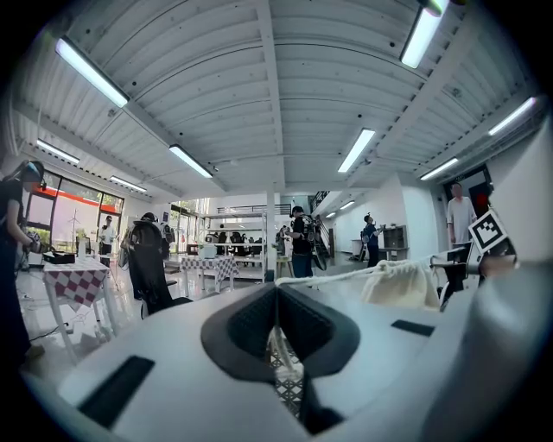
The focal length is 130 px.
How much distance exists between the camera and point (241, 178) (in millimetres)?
3596

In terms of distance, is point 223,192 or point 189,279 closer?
point 189,279

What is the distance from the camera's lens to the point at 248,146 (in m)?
2.34

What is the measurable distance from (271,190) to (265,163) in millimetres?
1158

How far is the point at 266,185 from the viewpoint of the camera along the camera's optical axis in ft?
13.28

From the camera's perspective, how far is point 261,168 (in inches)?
124.49

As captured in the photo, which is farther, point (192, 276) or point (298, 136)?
point (192, 276)

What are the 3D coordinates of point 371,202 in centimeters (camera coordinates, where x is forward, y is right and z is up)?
(406.8, 353.0, 62.9)

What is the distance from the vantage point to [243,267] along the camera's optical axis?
401.2 centimetres

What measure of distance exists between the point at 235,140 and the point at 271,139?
67.7 centimetres

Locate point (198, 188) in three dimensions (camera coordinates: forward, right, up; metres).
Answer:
(4.009, -2.601, 1.062)

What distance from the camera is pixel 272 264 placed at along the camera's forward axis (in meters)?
3.59

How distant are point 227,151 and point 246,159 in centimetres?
43.7

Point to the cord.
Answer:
(333,277)

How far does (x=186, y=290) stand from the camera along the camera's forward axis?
6.430ft

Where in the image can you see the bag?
[398, 282]

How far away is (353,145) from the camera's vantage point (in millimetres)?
1722

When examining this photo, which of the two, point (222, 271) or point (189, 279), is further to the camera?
point (189, 279)

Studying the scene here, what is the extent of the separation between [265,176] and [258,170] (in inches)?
14.17
